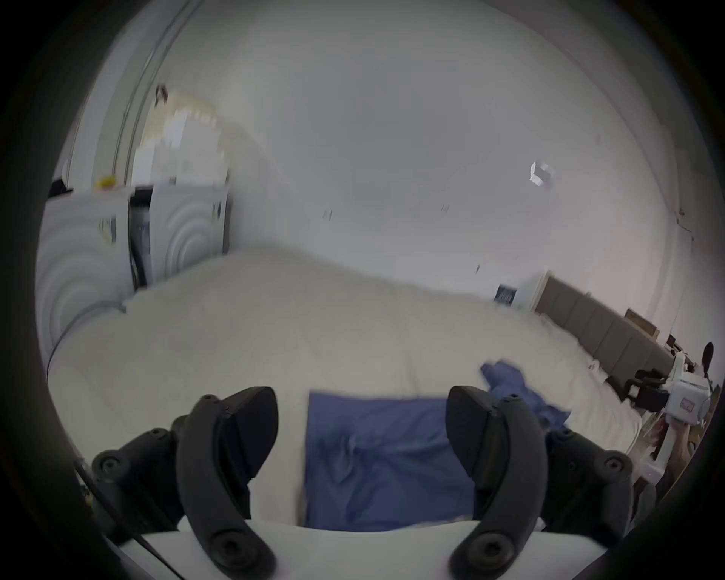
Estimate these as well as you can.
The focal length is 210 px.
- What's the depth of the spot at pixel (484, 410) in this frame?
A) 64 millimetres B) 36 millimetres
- A
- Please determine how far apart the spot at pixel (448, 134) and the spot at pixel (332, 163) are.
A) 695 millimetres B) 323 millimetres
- A
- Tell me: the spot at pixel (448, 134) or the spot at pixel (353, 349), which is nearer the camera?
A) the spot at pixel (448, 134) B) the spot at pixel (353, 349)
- B
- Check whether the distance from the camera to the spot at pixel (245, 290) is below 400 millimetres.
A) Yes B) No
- B
